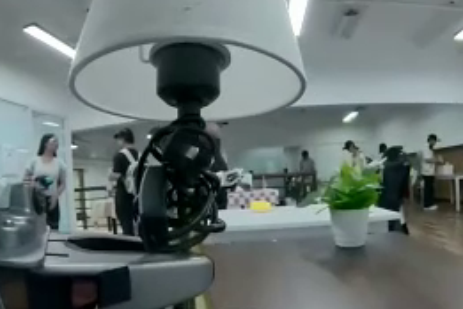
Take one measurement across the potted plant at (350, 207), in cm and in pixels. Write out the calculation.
Actual size ≈ 12.2 cm
Edge pixels: (321, 199), (367, 212)
Apparent size = √((367 - 321)² + (212 - 199)²) = 48 px
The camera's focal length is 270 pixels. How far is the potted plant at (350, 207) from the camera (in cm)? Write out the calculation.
Distance = focal length · actual size / apparent size = 270 · 12.2 / 48 = 68.6 cm
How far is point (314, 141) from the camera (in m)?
4.478
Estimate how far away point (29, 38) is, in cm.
286.1
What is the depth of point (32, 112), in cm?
331.0
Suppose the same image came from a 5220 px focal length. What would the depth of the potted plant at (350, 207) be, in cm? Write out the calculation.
Distance = focal length · actual size / apparent size = 5220 · 12.2 / 48 = 1326.7 cm
